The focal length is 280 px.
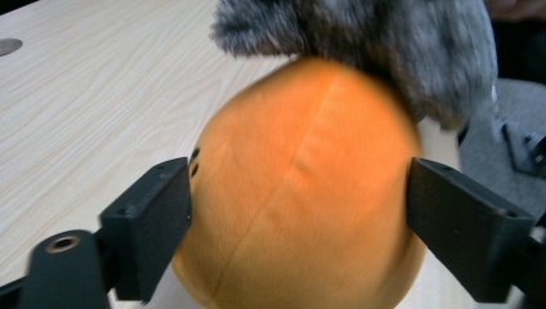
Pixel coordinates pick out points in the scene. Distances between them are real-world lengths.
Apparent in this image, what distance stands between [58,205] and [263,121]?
184 millimetres

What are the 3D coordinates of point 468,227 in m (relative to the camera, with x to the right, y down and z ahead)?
(0.050, 0.019, 0.071)

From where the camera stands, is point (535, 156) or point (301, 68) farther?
point (535, 156)

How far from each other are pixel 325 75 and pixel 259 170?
0.05 meters

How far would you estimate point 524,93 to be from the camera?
4.748ft

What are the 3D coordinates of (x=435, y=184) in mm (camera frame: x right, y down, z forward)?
(48, 9, 83)

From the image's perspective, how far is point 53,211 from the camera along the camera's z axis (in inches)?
7.55

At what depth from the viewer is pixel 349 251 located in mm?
99

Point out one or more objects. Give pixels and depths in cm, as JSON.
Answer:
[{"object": "ball", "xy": [303, 187], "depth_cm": 9.9}]

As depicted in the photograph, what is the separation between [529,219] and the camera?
0.06 meters

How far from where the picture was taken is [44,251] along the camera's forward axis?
2.15 inches

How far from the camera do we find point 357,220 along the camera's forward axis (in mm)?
100

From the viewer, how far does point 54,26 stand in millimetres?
379

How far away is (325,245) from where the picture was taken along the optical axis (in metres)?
0.09

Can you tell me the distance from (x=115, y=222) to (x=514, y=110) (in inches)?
70.33

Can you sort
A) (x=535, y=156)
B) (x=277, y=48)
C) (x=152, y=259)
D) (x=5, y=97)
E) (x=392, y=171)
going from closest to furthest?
(x=152, y=259)
(x=392, y=171)
(x=277, y=48)
(x=5, y=97)
(x=535, y=156)

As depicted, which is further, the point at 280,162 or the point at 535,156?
the point at 535,156

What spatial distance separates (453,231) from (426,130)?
0.21 m
